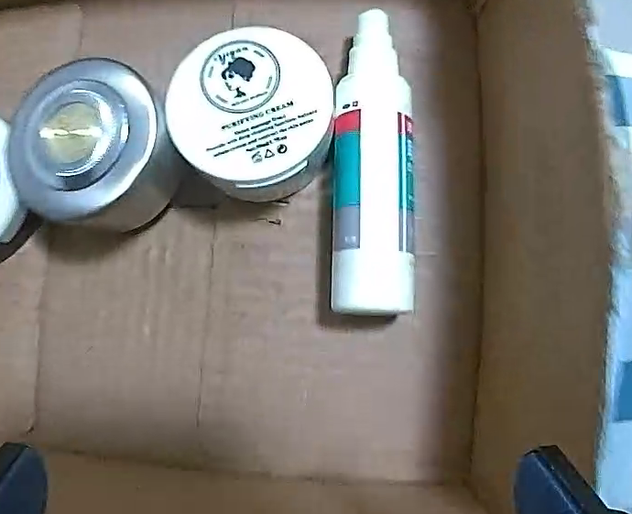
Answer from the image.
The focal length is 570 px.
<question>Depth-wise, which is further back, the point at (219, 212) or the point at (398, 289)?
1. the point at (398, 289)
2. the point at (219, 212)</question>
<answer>2.</answer>
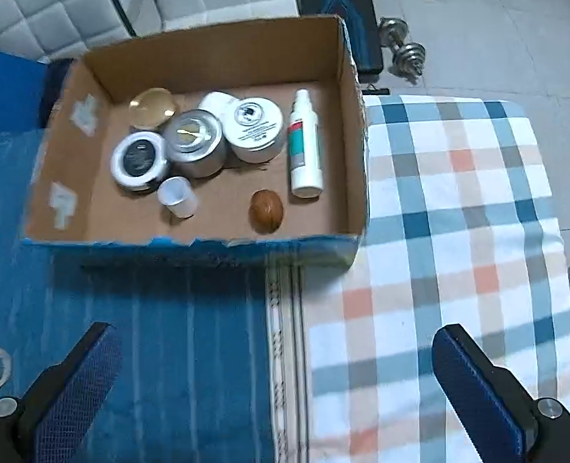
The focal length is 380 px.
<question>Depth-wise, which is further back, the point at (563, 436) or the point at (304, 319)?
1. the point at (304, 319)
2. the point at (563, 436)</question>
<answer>1.</answer>
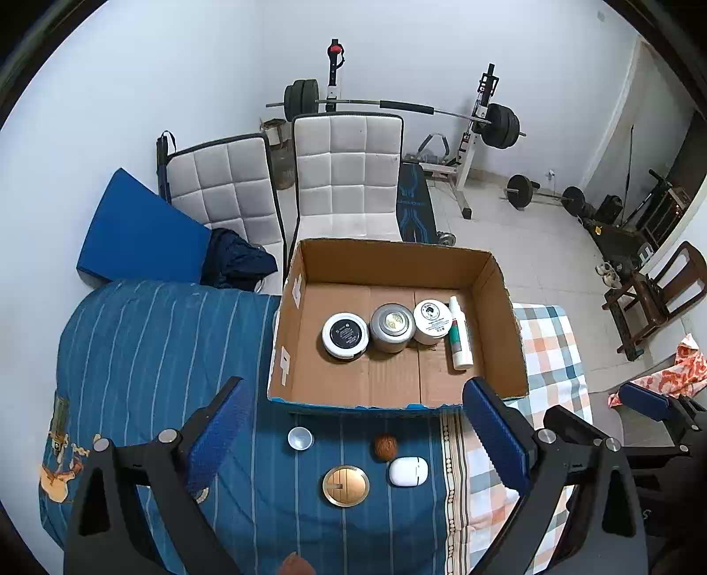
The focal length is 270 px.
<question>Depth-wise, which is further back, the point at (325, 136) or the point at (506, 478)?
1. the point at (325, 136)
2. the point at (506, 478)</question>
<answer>1.</answer>
